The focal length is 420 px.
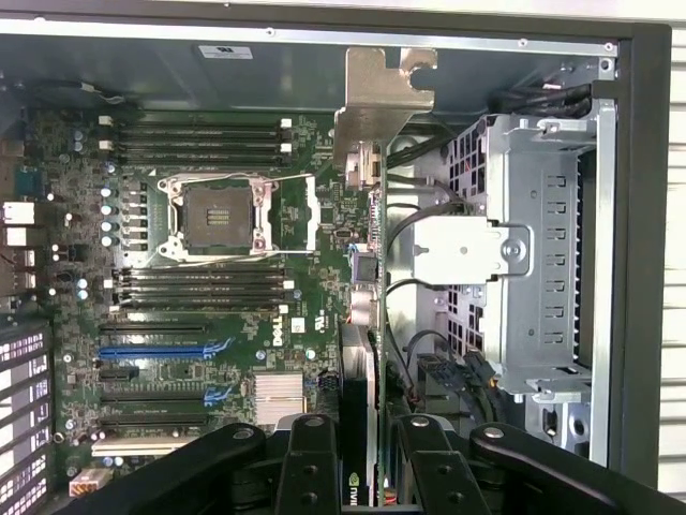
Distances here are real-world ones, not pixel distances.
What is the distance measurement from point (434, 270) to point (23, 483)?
0.355m

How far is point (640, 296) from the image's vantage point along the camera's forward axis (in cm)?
23.8

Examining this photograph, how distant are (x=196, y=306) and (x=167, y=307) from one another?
0.081 feet

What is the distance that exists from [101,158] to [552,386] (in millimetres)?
388

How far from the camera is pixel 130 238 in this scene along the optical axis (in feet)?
1.171

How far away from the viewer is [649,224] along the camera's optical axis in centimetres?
23.7

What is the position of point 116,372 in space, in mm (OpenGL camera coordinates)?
(-195, -95, -361)

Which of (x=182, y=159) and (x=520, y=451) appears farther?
(x=182, y=159)

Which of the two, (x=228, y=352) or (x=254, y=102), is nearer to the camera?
(x=254, y=102)

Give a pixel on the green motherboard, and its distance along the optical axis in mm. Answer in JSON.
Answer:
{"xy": [268, 322], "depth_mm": 372}

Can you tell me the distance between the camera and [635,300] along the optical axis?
238mm

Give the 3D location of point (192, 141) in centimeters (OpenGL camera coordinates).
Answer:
(-12.8, 10.4, -36.0)

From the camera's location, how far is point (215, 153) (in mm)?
362

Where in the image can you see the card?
[363,355]

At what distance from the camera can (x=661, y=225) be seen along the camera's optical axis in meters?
0.238

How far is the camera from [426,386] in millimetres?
310

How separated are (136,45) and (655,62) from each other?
0.960ft

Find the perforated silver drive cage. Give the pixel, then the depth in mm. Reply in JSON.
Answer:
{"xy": [548, 246], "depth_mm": 303}

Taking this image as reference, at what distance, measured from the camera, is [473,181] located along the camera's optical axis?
330 mm

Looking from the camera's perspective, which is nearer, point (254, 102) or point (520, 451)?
point (520, 451)
